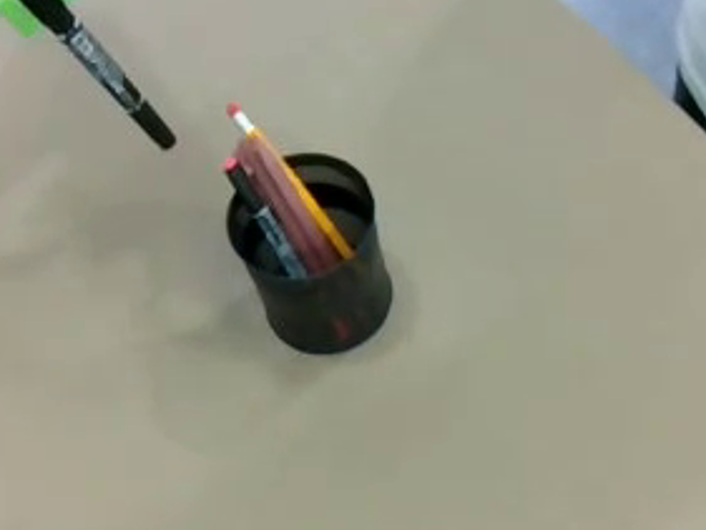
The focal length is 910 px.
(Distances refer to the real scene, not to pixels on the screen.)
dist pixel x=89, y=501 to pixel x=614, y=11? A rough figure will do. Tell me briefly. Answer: Best guess: 1.75 m.
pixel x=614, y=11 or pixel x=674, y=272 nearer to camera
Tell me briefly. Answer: Looks like pixel x=674, y=272.
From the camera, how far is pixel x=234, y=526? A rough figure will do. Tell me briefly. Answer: The camera is 0.51 m from pixel x=234, y=526.
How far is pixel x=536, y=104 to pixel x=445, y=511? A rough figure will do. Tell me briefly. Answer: I'd say 0.30 m.
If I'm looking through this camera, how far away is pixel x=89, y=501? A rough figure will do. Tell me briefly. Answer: It's about 0.53 m away.
